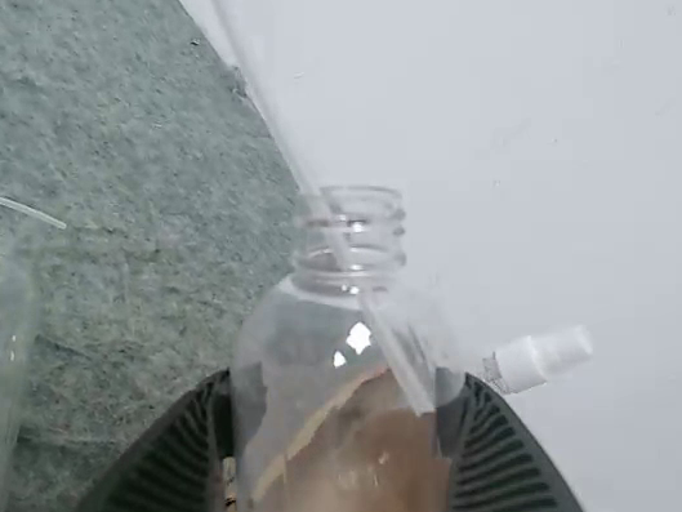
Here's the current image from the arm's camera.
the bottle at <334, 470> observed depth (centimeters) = 12.0
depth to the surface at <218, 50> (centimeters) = 54.7
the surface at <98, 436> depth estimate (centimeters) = 23.1
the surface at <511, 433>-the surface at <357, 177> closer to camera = surface at <511, 433>
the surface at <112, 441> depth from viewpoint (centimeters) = 23.3
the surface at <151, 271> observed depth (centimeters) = 30.7
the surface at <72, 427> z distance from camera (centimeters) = 22.6
